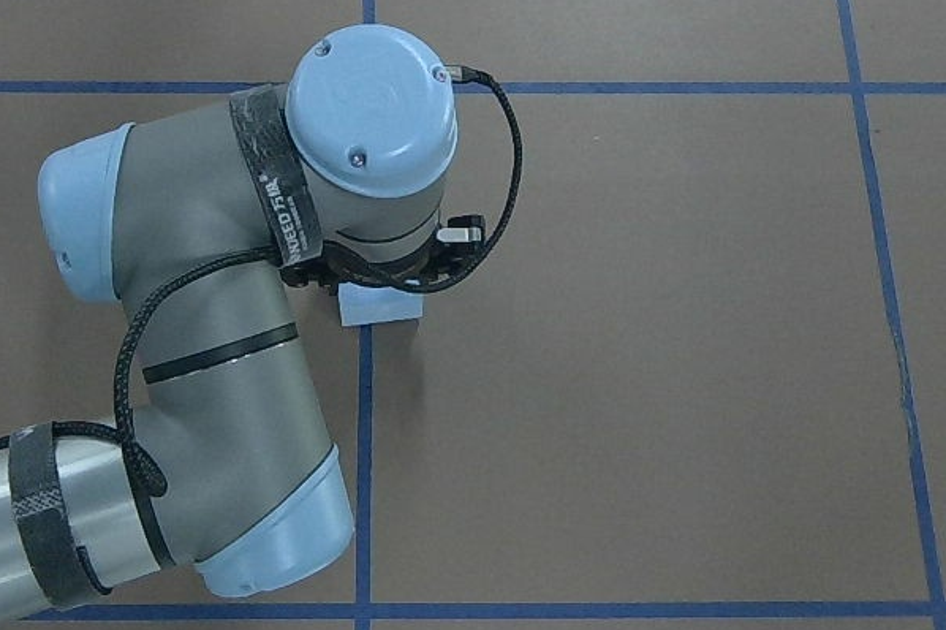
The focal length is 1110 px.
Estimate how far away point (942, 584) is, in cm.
76.6
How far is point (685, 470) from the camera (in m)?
0.793
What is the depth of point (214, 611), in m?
0.757
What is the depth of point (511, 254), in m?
0.851
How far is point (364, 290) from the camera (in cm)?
77.1
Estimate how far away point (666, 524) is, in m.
0.787
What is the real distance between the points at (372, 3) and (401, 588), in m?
0.466
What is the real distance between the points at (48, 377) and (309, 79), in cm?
43.0
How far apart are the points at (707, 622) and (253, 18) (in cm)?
58.1
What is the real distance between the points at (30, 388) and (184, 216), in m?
0.382
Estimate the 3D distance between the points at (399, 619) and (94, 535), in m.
0.338
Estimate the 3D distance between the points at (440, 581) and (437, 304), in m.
0.197
